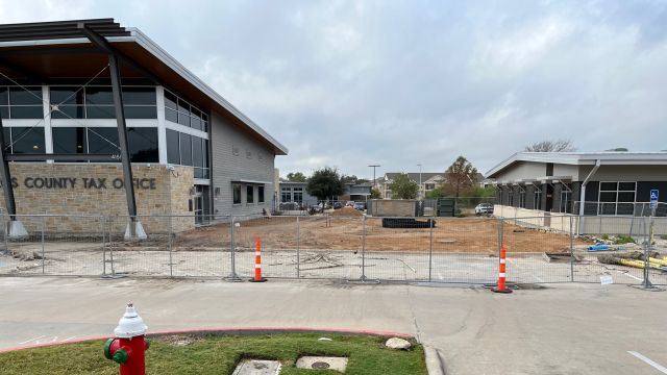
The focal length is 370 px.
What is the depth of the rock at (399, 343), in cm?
537.1
